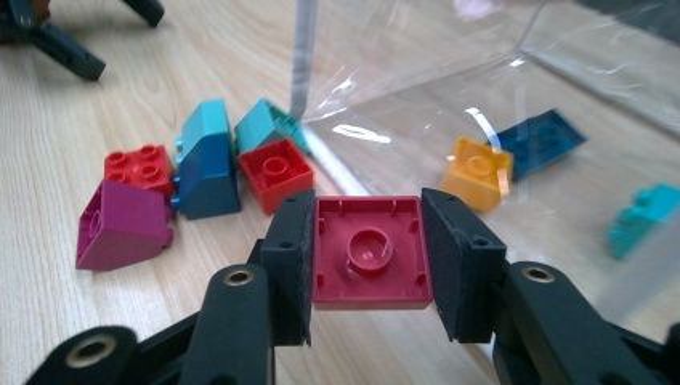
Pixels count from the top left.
- in this photo, which way does the magenta brick at (125,233) have to slide to end up at the turquoise brick at (265,125): right or left?
- Right.
- Is the magenta brick at (125,233) less than 11 centimetres wide from edge to edge?
- Yes.
- vertically in the picture, does the magenta brick at (125,233) go down or up to reach the turquoise brick at (265,125)?
- Up.
